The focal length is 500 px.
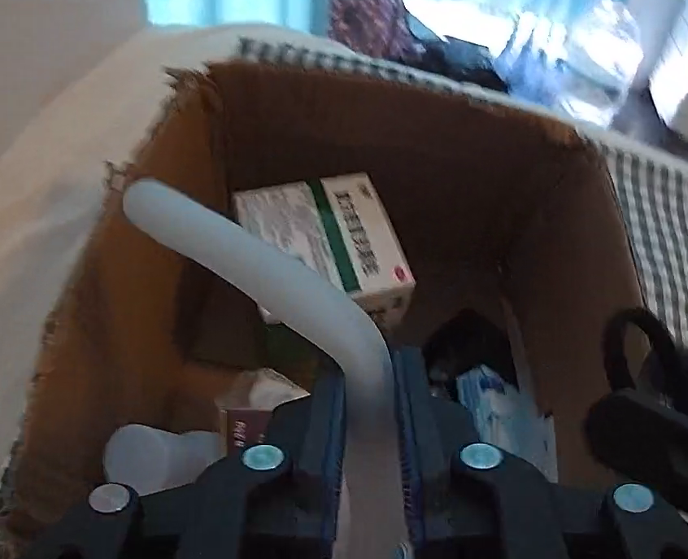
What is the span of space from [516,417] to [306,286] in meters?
0.215

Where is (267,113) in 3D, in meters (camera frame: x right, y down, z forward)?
(-0.040, -0.084, 0.245)

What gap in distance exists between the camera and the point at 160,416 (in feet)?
0.850

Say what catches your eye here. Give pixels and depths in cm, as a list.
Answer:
- cardboard box (560, 198): 25.8 cm

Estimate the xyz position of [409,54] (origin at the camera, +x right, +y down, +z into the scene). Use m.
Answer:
(0.205, -0.711, 1.470)

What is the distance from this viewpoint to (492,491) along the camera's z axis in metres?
0.069

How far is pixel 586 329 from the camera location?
243mm

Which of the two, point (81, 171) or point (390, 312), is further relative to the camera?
point (81, 171)

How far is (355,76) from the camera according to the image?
0.743 feet

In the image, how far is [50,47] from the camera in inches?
14.07

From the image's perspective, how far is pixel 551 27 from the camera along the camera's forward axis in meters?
1.499

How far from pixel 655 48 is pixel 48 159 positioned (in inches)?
81.65

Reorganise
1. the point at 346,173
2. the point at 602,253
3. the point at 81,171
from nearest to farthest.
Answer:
the point at 602,253, the point at 346,173, the point at 81,171

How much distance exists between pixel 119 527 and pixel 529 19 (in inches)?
73.82

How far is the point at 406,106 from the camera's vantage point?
0.762 feet

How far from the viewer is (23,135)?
14.70 inches

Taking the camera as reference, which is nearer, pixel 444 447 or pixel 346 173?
pixel 444 447

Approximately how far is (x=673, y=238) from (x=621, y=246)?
24.9 centimetres
